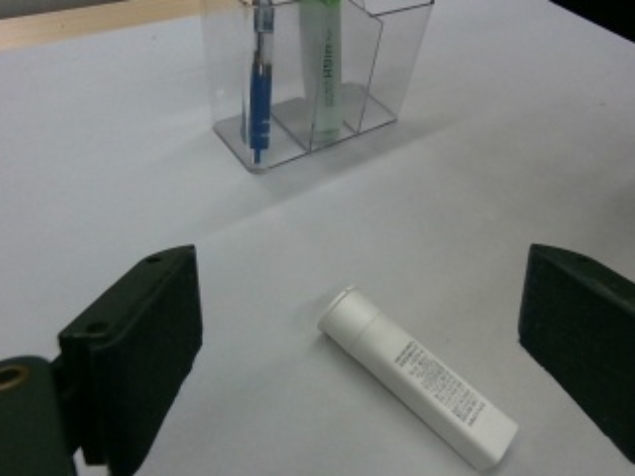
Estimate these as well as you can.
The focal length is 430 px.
- Along the viewing direction, how far away is the white tube at pixel (417, 379)?
- 17.2 centimeters
- Which has the larger depth value, the spot at pixel (316, 373) or the spot at pixel (546, 254)?
- the spot at pixel (316, 373)
- Which of the spot at pixel (419, 135) and the spot at pixel (604, 96) is at the greater distance from the camera?
- the spot at pixel (604, 96)
- Relative to the camera, is the spot at pixel (20, 78) farther off than the spot at pixel (266, 129)?
- yes
- is the spot at pixel (227, 165) closer than 38 centimeters to the camera
- yes
- Not the pixel distance, the real one: how far is the spot at pixel (419, 135) from the white tube at pixel (417, 379)?
- 19.7 centimeters
